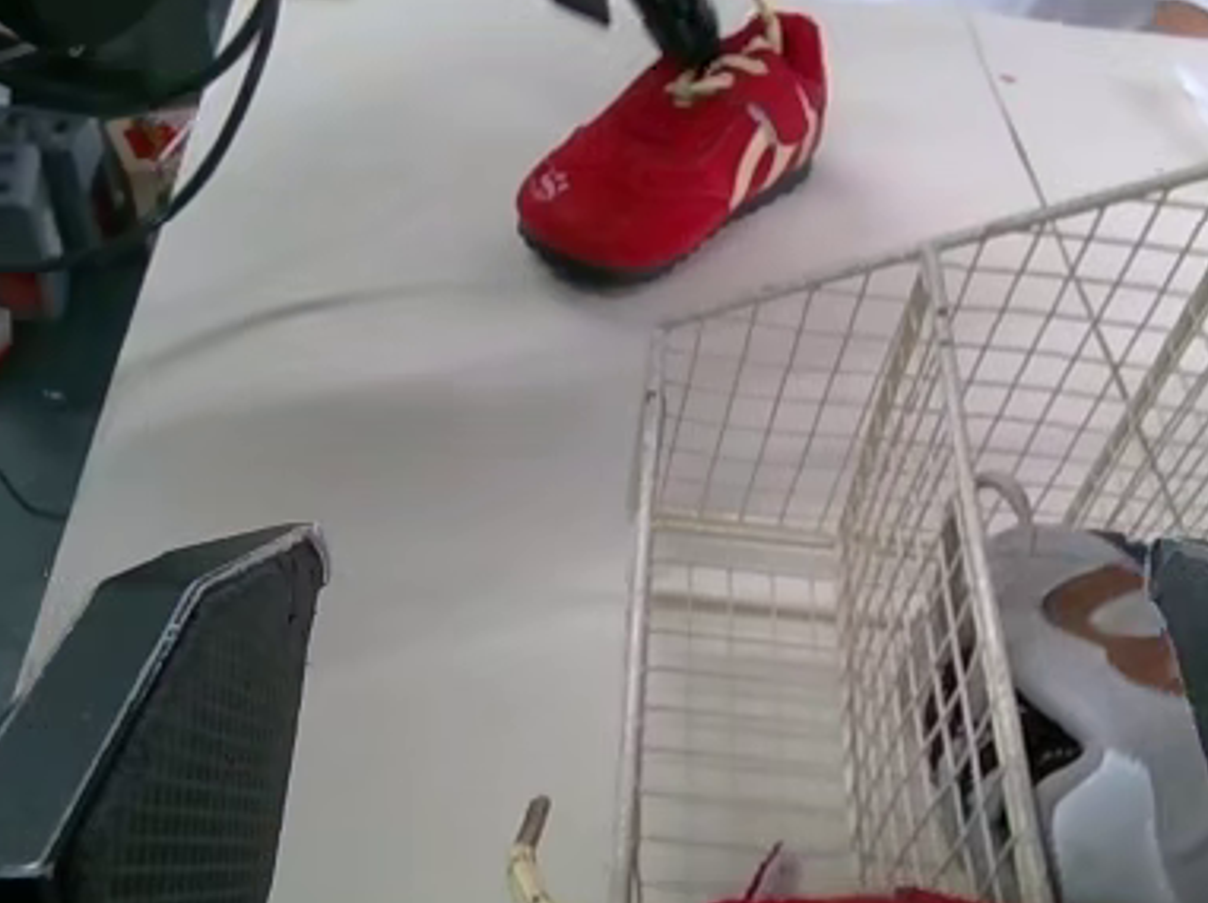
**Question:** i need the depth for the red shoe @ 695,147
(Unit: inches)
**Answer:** 19.1 inches

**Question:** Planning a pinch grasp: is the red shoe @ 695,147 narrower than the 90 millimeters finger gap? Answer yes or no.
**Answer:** yes

